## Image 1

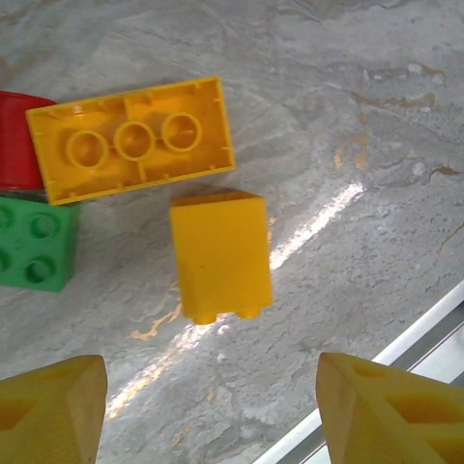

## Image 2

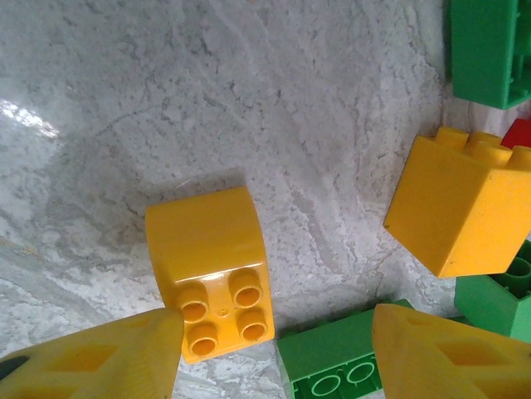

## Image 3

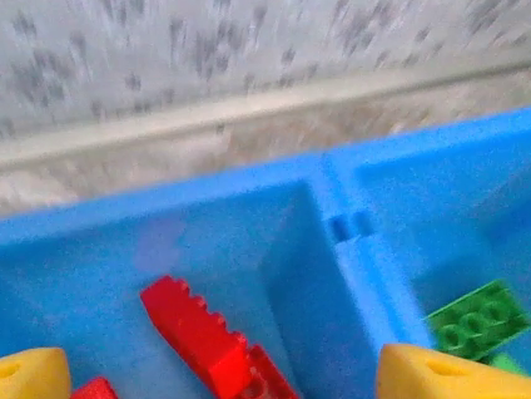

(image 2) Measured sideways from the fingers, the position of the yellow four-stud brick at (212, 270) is 1.7 cm left.
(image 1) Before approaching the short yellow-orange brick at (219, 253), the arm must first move 0.3 cm right and 1.1 cm up.
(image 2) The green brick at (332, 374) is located 5.8 cm from the end effector's fingertips.
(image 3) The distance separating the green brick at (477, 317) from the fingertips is 23.8 cm.
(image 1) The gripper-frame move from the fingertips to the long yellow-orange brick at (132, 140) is 2.7 cm left, 4.4 cm up and 6.4 cm forward.
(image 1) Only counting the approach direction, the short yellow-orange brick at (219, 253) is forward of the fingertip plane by 4.2 cm.
